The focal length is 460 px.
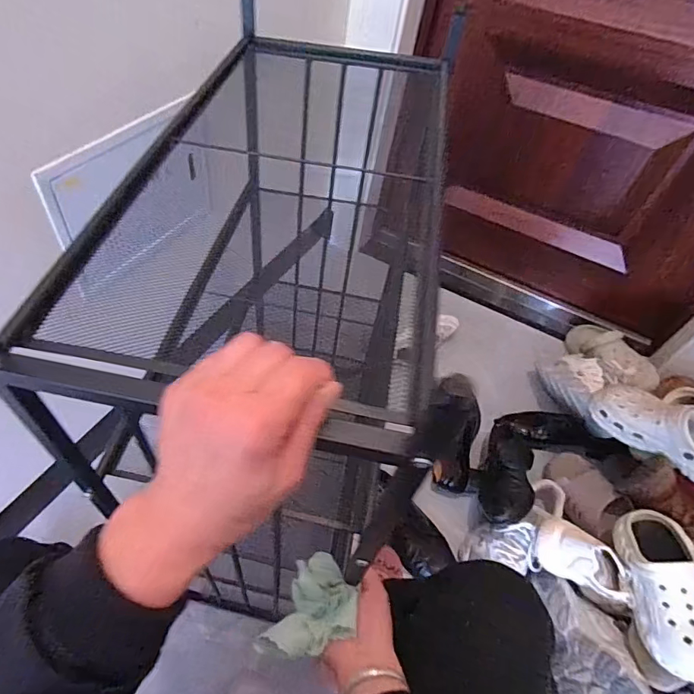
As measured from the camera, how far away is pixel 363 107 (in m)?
0.683

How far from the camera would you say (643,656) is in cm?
73.9

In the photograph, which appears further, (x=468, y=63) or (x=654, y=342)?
(x=654, y=342)

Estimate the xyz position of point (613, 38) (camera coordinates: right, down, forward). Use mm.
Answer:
(506, -597, 1011)

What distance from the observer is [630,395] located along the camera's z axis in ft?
3.004

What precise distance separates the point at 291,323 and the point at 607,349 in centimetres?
73.9

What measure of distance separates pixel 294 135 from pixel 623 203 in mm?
853

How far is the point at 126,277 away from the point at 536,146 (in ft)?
3.345

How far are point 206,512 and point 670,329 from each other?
51.85 inches

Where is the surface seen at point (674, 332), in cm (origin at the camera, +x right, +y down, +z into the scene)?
(77.6, -2.7, 121.6)

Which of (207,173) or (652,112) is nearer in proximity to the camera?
(207,173)

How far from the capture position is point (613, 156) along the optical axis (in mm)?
1148

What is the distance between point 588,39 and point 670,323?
65.9 cm

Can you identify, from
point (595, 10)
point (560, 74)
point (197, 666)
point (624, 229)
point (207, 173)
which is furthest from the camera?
point (624, 229)

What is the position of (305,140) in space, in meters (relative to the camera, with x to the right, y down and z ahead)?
(-0.072, -0.317, 0.730)

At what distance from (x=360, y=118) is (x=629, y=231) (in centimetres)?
82.3

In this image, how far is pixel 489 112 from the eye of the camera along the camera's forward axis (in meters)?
1.201

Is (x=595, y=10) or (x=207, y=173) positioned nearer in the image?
(x=207, y=173)

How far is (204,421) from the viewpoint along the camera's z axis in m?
0.213

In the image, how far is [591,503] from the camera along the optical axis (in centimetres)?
92.8

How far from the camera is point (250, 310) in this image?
0.979 metres

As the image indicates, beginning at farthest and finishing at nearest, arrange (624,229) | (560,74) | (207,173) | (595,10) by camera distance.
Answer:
(624,229) > (560,74) > (595,10) > (207,173)

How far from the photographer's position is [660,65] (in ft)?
3.293
